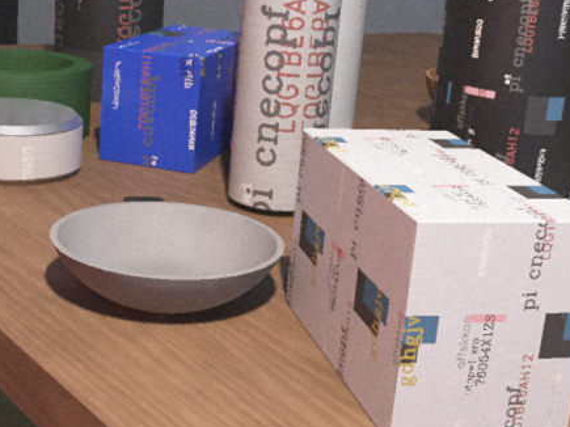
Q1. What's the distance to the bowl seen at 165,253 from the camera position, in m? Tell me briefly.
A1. Looks like 0.497 meters.

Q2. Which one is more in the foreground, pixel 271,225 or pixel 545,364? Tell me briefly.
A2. That's pixel 545,364.

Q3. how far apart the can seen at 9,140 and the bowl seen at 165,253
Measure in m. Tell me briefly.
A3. ~0.146 meters

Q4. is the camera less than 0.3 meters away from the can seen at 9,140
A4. No.

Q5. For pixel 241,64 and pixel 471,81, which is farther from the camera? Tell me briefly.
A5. The farther one is pixel 241,64.

